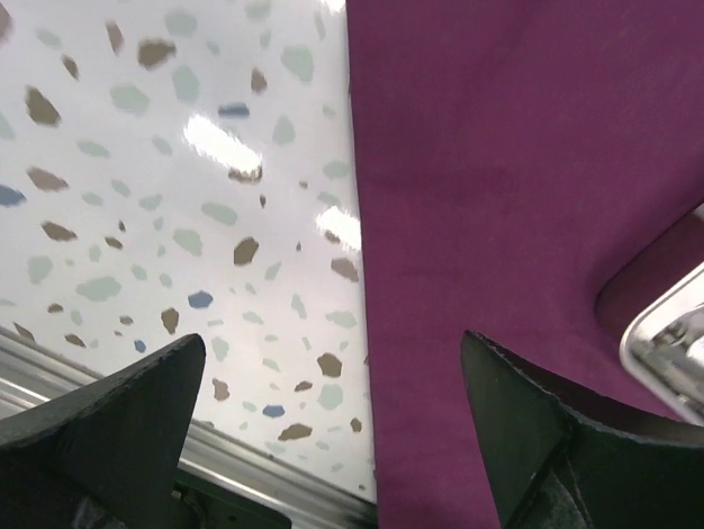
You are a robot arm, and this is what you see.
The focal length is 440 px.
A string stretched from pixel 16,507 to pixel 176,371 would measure 59 mm.
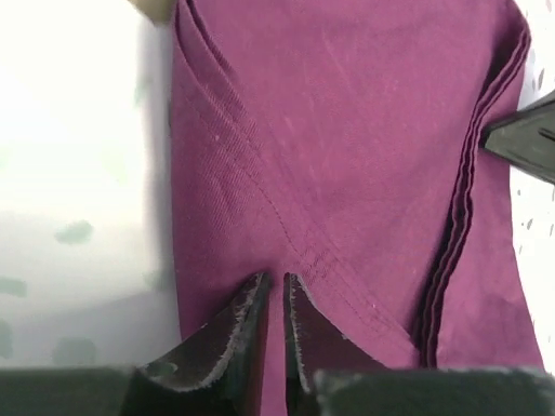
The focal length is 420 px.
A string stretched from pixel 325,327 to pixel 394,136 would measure 123 mm.
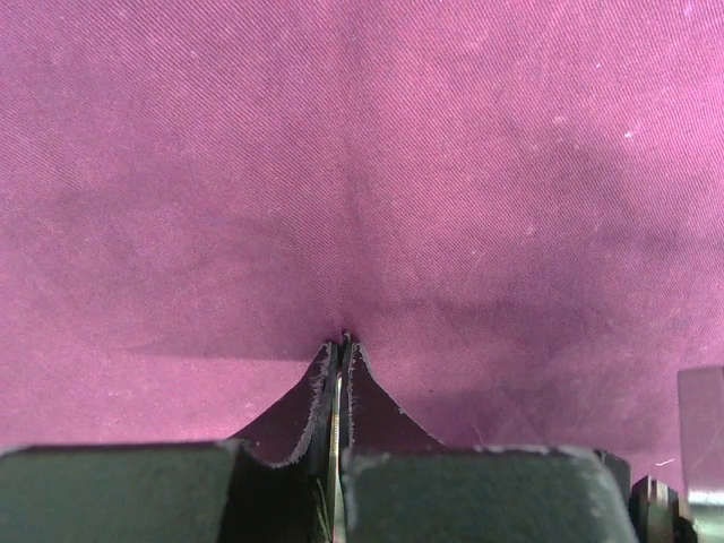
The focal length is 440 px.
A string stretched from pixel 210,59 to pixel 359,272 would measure 66 mm.
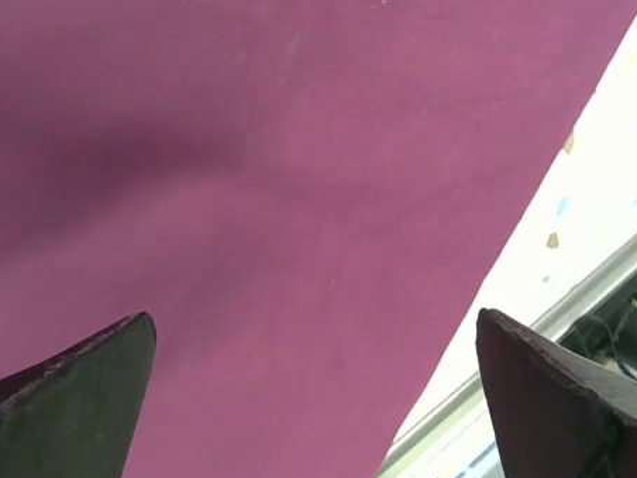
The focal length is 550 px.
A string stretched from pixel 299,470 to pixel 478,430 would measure 165 mm.
